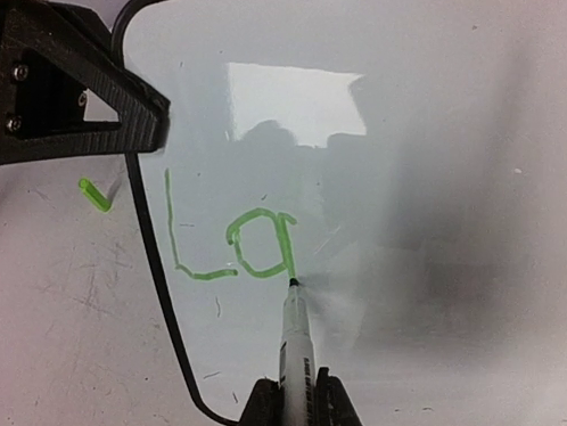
> Along the optical axis, what's the offset from the surface at 189,179 to the surface at 158,360?
The surface at 158,360 is more remote from the camera than the surface at 189,179 by 0.118 metres.
> Along the optical axis, what's the offset from the marker seen at 296,340 to the surface at 21,222?
The surface at 21,222 is more remote from the camera than the marker seen at 296,340 by 0.271 metres.
> Along the optical axis, what's the offset from the surface at 380,342 to the surface at 43,402?
The surface at 43,402 is more remote from the camera than the surface at 380,342 by 0.110 metres.
> Along the optical axis, what's the offset from the surface at 285,112 to the surface at 115,414?
The surface at 115,414 is more remote from the camera than the surface at 285,112 by 0.120 metres.
> How long would a straight line from the marker seen at 296,340 to the surface at 189,179 be?
In the real scene, the marker seen at 296,340 and the surface at 189,179 are separated by 0.068 metres, point to point.
